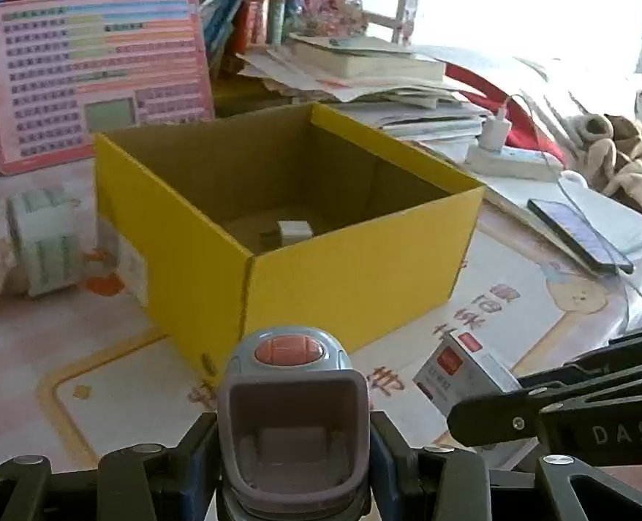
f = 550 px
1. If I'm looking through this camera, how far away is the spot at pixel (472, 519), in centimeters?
7.3 centimeters.
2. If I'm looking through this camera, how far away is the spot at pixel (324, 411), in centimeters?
12.2 centimeters.
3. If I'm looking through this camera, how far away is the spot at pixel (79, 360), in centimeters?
35.2 centimeters.
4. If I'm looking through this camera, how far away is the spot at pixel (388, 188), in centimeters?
50.6 centimeters.
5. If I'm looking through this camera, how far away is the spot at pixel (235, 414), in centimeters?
11.9 centimeters.
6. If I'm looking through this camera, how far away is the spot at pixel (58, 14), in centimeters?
58.1 centimeters.
